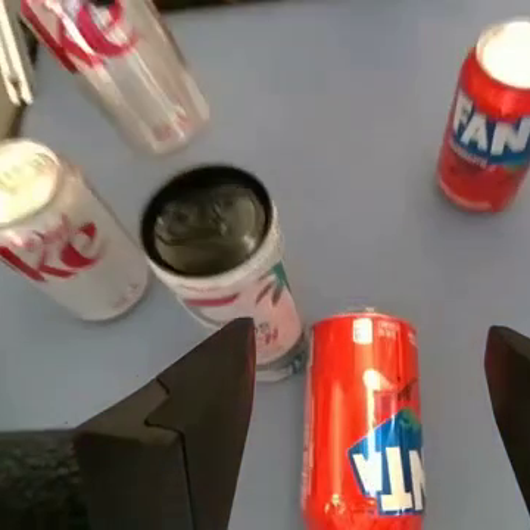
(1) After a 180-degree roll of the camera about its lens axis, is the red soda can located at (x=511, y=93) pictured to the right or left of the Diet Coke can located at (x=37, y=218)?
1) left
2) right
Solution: 1
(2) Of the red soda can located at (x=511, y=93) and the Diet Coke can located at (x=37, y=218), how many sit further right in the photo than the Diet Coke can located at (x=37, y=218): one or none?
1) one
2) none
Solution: 1
